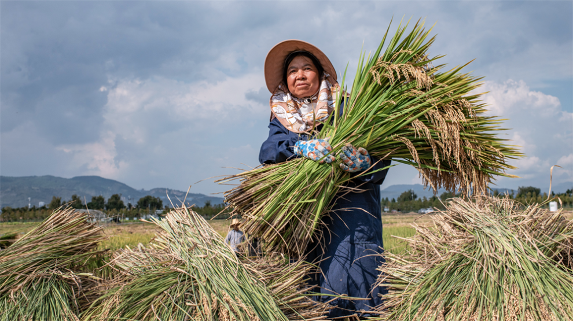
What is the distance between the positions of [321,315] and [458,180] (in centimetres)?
100

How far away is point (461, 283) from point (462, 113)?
80 centimetres

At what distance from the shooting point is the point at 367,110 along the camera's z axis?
1720 mm

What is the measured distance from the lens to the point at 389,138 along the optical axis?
173 centimetres

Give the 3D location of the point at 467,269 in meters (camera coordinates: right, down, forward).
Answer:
(0.74, 0.45, 1.36)

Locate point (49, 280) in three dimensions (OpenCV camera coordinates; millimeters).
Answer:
(-1247, 630, 1750)

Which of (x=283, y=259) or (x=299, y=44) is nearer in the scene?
(x=283, y=259)

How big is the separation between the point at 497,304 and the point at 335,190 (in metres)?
0.84

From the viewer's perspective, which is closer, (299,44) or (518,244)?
(518,244)

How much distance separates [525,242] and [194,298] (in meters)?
1.34

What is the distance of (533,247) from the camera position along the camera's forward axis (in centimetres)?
136

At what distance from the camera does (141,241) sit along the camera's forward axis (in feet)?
19.8

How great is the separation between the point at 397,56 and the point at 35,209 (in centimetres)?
3499

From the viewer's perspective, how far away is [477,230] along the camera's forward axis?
141 cm

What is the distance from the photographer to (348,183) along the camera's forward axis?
1.83 metres

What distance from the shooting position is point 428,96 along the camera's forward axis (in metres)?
1.69

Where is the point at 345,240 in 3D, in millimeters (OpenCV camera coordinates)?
(323, 435, 1812)

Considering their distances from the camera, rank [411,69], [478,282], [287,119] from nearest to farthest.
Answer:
1. [478,282]
2. [411,69]
3. [287,119]

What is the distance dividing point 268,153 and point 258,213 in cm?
36

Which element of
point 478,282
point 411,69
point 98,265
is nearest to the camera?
point 478,282

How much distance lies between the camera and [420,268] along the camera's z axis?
157 cm

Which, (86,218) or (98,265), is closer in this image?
(86,218)

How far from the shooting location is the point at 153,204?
32.9 metres
